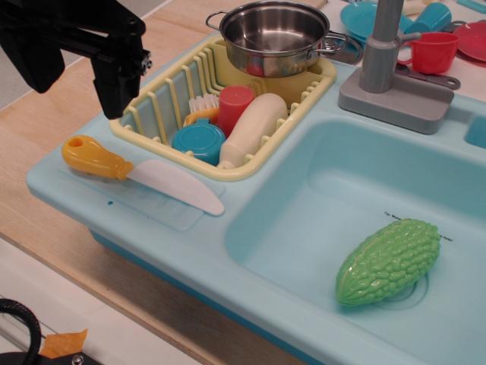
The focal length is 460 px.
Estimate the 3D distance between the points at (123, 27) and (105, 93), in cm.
4.5
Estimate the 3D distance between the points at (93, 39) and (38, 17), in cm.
3.0
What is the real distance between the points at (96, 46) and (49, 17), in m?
0.027
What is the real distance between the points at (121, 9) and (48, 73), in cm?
8.3
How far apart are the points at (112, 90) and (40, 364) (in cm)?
16.2
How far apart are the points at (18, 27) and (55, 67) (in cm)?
4.4
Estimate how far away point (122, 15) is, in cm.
24.0
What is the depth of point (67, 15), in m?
0.234
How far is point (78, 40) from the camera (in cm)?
25.4
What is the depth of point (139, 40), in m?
0.241
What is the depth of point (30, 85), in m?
0.289
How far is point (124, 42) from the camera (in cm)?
24.5
